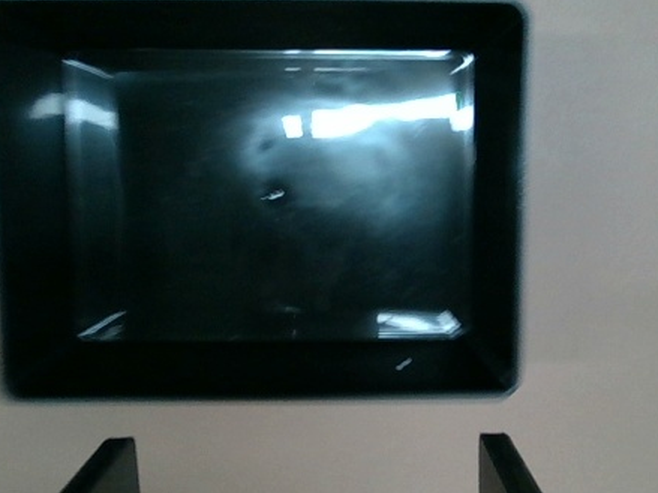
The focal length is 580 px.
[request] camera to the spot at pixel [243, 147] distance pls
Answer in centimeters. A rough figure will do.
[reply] 43
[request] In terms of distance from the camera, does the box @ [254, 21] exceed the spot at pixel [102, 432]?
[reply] nope
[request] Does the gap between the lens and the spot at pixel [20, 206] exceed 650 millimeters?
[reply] nope
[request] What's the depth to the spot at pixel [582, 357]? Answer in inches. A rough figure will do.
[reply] 18
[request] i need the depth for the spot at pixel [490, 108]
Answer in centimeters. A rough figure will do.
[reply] 40
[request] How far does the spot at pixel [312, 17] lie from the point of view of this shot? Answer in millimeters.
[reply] 360
